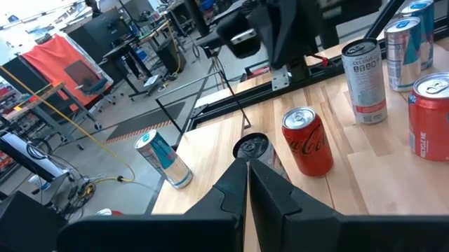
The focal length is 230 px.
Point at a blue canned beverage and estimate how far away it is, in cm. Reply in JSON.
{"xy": [151, 146], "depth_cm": 43.1}
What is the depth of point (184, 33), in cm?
527.1
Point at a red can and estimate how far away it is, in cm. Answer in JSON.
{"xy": [303, 128], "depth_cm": 35.0}
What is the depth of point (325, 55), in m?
0.72
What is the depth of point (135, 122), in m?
3.67
